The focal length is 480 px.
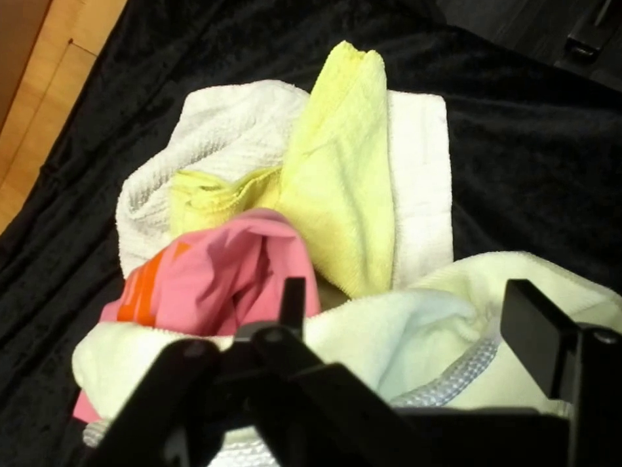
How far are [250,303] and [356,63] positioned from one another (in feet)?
0.57

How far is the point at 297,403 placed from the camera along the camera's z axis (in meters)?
0.10

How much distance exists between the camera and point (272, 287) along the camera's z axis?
0.998 ft

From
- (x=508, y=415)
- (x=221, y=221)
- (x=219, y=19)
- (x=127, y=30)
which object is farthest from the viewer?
(x=127, y=30)

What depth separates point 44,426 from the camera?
43.3 centimetres

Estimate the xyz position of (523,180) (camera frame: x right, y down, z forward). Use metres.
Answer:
(0.145, -0.037, 0.326)

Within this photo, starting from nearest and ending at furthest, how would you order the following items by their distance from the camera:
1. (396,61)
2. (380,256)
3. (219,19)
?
(380,256), (396,61), (219,19)

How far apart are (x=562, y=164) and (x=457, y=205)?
0.07m

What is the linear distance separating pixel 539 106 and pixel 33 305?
45.1 centimetres

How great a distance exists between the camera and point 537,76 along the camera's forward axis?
331 millimetres

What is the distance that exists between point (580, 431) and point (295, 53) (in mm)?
363

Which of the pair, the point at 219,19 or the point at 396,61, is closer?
the point at 396,61

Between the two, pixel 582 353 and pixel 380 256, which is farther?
pixel 380 256

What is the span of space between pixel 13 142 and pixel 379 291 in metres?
0.40

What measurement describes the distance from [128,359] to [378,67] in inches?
9.37

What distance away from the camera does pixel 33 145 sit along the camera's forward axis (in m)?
0.47

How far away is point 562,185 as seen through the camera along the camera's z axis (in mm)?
319

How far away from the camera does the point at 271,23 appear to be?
40.1 cm

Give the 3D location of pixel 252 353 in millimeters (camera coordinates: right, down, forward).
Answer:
(-15, 30, 119)

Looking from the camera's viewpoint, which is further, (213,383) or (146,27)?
(146,27)

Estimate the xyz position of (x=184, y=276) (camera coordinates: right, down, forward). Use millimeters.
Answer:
(-66, 23, 254)

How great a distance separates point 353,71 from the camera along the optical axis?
1.053 ft

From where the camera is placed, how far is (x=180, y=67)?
0.43 meters
